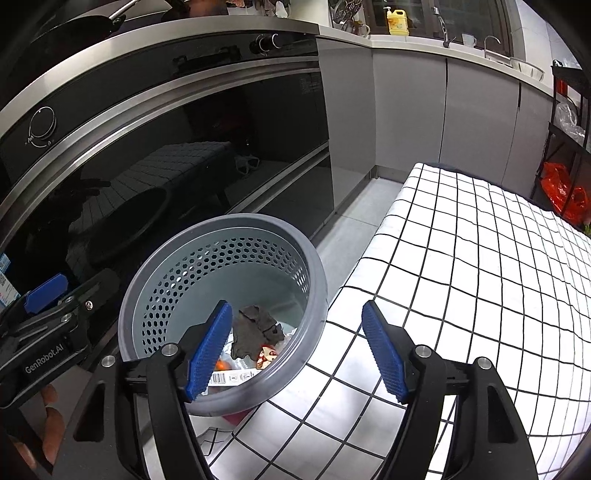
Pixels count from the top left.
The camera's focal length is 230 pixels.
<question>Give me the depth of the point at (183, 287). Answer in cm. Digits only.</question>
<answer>33.9</answer>
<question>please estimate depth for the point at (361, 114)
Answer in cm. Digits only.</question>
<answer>80.6</answer>
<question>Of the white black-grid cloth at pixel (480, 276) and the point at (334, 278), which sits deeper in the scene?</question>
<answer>point at (334, 278)</answer>
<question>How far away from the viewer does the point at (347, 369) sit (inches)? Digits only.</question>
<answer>6.9</answer>
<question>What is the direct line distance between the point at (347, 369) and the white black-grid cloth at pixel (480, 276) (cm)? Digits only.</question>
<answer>19.7</answer>
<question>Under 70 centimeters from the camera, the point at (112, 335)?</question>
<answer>Yes.</answer>
